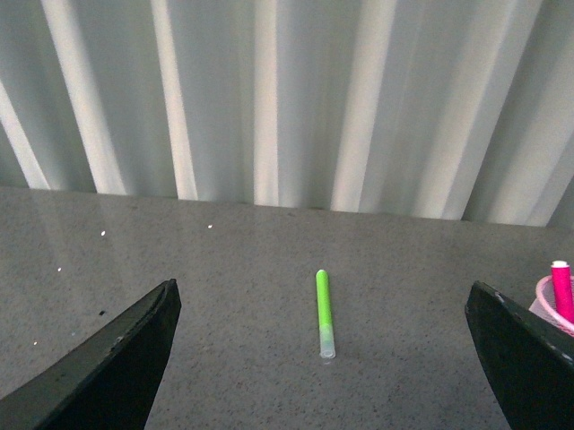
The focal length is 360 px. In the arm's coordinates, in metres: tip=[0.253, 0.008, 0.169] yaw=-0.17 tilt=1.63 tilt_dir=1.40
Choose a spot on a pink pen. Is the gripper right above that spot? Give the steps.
Pink pen: at (561, 288)
Spot straight below the gripper: below the picture
Error right in the picture ~ 0.287 m
Error up in the picture ~ 0.220 m
Picture right, in the arm's axes = (cos(yaw), sin(yaw)) = (cos(-0.17), sin(-0.17)) = (0.986, -0.169)
Picture up, in the arm's axes = (-sin(yaw), cos(yaw)) = (0.169, 0.986)
Move = error right * picture right + error up * picture up = 0.287 * (0.986, -0.169) + 0.220 * (0.169, 0.986) = (0.320, 0.168) m
Goal = tip + move = (0.253, 0.008) + (0.320, 0.168) = (0.573, 0.176) m
Length of the move = sqrt(0.320**2 + 0.168**2) = 0.361 m
Lined up (within 0.02 m)? 0.361 >= 0.02, so no
